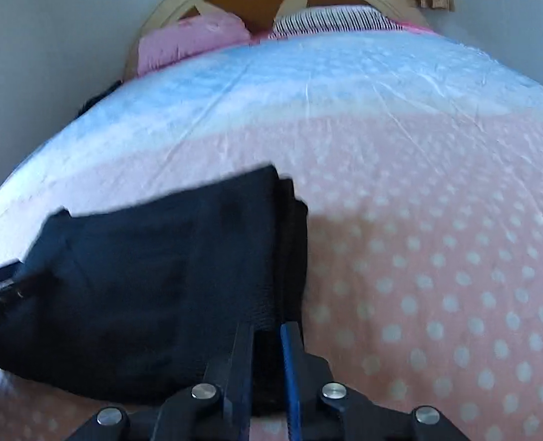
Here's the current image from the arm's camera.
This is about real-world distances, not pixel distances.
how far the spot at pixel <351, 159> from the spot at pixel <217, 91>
About 0.454 m.
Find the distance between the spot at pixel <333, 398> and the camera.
About 0.067 m.
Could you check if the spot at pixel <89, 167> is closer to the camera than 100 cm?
Yes.
